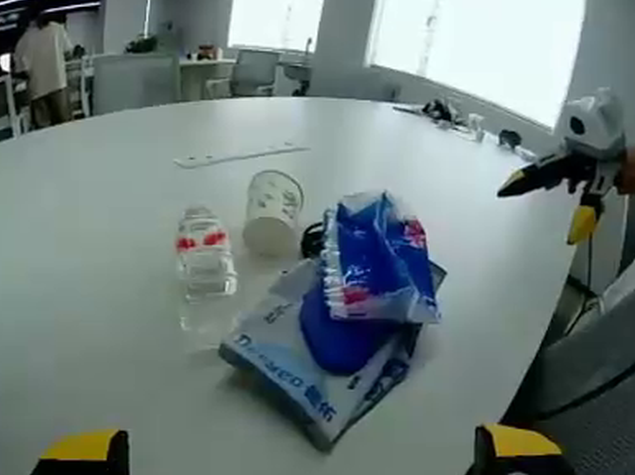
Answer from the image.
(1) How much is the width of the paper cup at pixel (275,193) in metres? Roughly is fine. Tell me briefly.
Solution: The paper cup at pixel (275,193) is approximately 0.05 metres in width.
